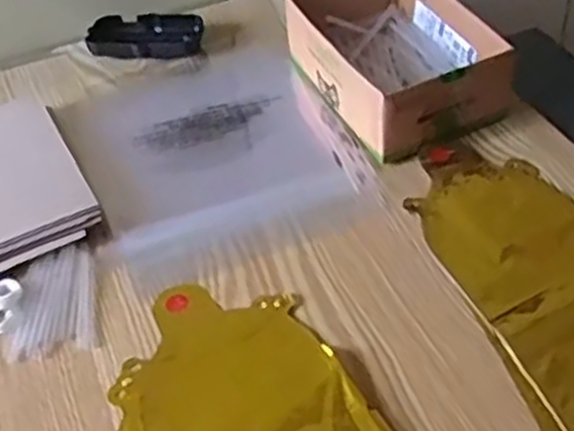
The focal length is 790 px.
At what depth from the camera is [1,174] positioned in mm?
647

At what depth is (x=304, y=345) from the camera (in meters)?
0.517

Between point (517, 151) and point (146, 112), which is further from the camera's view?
point (146, 112)

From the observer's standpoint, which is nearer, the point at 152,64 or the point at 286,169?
the point at 286,169

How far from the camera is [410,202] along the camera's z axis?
23.76 inches

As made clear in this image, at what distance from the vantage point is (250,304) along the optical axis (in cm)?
55.2

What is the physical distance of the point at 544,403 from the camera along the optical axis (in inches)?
18.97

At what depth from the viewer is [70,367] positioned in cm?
53.1

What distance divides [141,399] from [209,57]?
0.388 meters

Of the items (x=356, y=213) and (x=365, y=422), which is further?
(x=356, y=213)

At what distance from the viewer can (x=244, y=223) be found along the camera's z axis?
2.011 ft

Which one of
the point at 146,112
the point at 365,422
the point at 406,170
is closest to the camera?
the point at 365,422

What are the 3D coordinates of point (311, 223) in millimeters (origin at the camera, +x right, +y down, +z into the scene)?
(19, 5, 602)

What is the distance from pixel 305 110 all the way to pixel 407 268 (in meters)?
0.206

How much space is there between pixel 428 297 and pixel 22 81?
45.6 cm

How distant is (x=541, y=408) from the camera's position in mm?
479

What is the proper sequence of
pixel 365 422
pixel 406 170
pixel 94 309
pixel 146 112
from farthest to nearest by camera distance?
pixel 146 112
pixel 406 170
pixel 94 309
pixel 365 422

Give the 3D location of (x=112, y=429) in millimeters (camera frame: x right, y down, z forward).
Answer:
(-105, 128, 496)

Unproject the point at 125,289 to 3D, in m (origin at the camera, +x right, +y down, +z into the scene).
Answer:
(-0.114, 0.052, 0.572)

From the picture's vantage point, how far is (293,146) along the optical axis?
0.671m

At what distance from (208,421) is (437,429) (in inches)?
5.37

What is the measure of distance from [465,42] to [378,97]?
0.134 metres

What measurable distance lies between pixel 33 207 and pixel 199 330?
17.8cm
